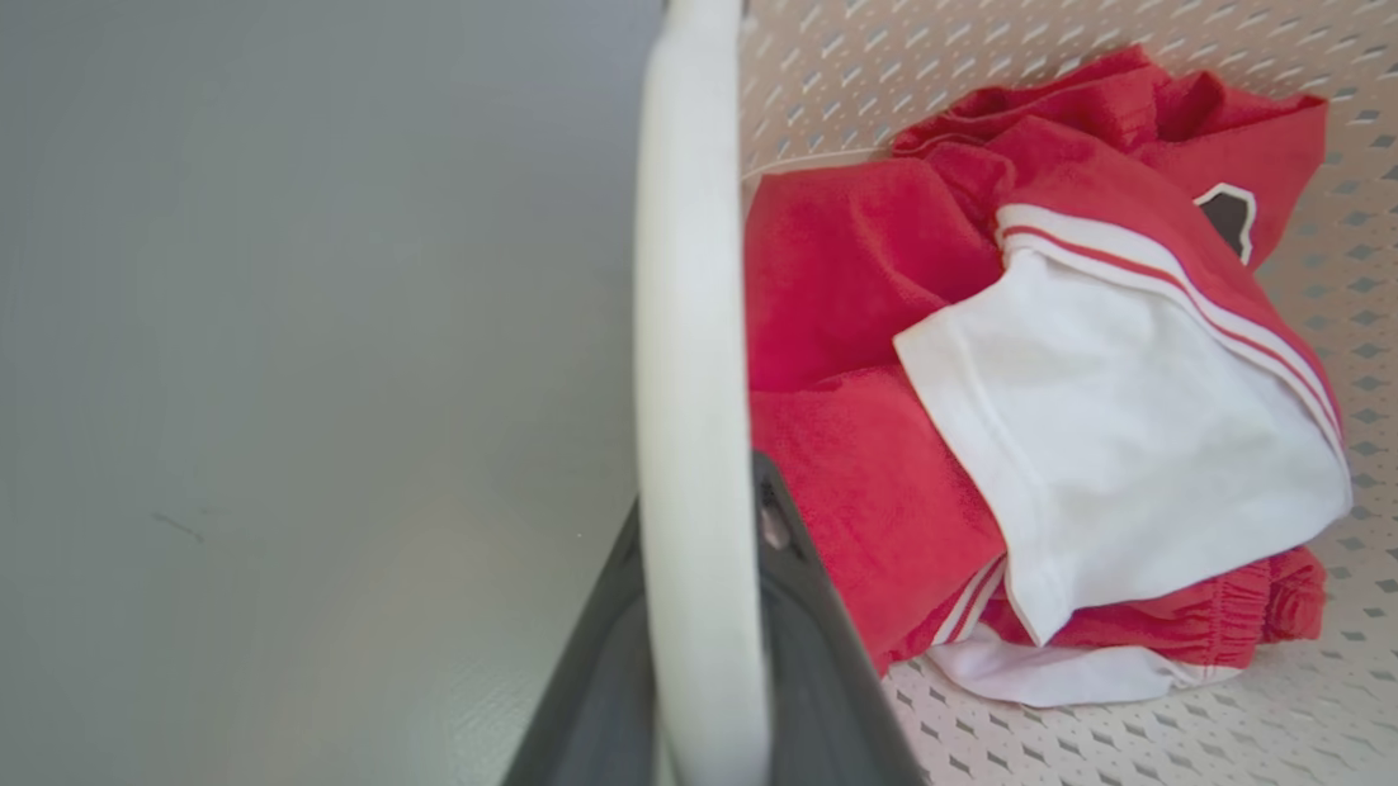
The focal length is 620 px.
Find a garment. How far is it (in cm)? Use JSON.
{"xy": [1119, 150], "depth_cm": 16.0}
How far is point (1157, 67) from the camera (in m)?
0.161
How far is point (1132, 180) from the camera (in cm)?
15.7
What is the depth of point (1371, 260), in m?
0.191
